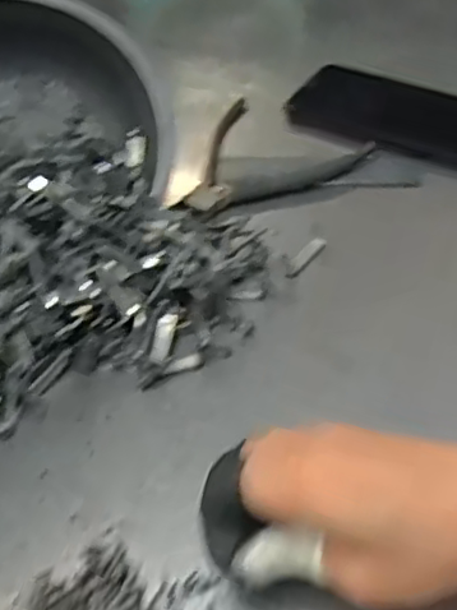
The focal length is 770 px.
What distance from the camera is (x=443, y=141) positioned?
524 millimetres

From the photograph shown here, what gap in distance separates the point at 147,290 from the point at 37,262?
0.062 m

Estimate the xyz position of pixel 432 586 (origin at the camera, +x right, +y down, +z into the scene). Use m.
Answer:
(0.072, 0.098, 0.285)

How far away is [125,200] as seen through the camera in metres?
0.450

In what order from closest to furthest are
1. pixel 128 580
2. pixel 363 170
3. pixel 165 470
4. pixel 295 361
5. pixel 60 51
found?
pixel 128 580, pixel 165 470, pixel 295 361, pixel 60 51, pixel 363 170

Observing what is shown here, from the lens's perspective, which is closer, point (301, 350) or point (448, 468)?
point (448, 468)

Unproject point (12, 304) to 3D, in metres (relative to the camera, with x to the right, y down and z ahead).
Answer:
(-0.115, -0.002, 0.417)

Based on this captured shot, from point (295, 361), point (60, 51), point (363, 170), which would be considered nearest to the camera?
point (295, 361)

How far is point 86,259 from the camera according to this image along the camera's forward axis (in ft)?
1.422

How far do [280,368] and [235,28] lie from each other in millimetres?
406

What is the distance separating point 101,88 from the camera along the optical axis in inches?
19.27

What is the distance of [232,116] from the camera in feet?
1.876

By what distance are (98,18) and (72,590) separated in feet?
1.036

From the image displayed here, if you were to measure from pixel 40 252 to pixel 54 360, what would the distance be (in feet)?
0.203

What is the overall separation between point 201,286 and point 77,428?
10.2 centimetres

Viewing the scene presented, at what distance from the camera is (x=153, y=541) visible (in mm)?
363

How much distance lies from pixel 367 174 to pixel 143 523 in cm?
27.7

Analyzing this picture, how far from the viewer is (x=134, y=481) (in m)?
0.384

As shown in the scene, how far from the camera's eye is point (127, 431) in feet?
1.313

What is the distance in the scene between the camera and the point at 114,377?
42.2 cm

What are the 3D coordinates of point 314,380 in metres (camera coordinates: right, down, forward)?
(0.046, 0.039, 0.420)

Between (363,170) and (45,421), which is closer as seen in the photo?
(45,421)
